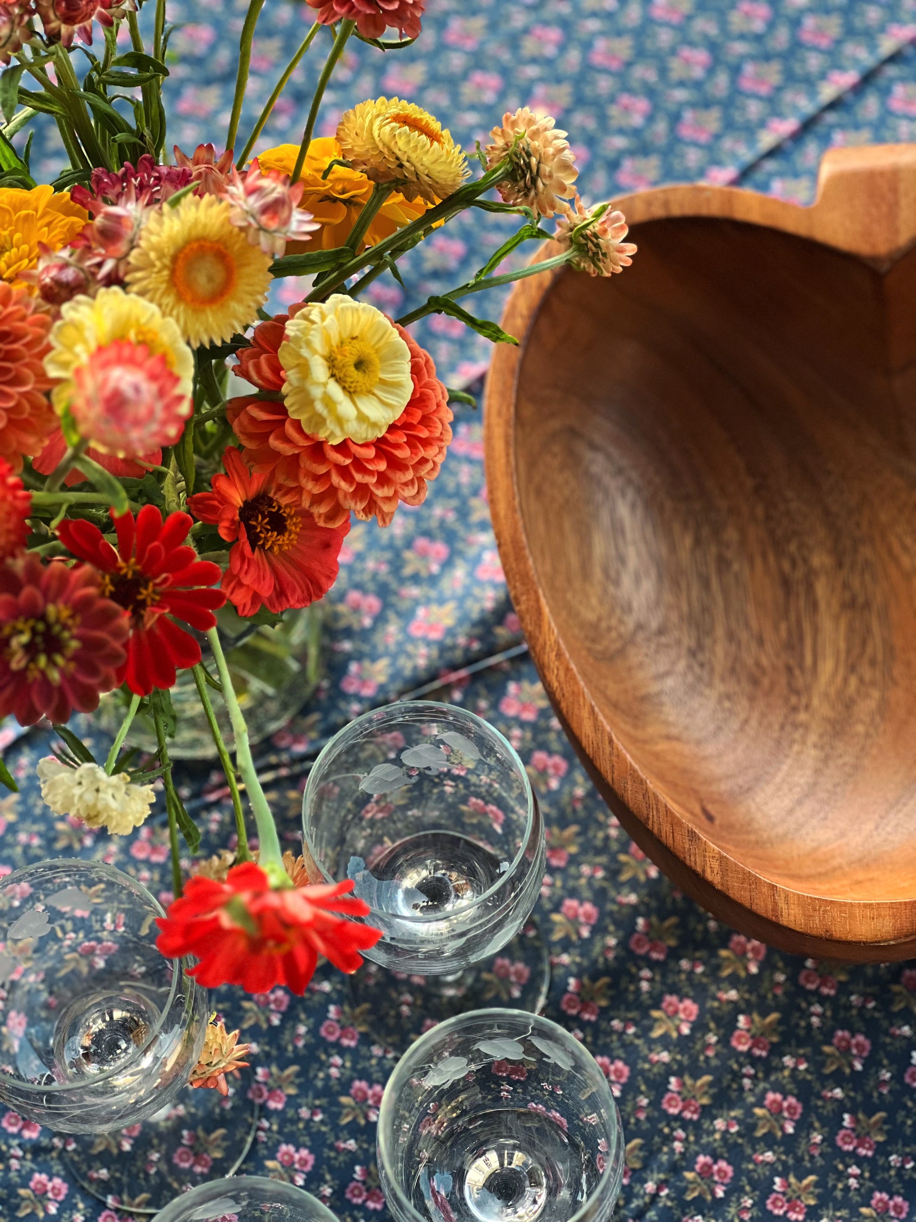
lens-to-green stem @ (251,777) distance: 46 centimetres
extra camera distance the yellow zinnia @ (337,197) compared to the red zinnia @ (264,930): 11 centimetres
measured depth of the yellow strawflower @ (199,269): 46 centimetres
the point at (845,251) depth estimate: 74 centimetres
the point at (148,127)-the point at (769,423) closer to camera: The point at (148,127)
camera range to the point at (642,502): 80 centimetres
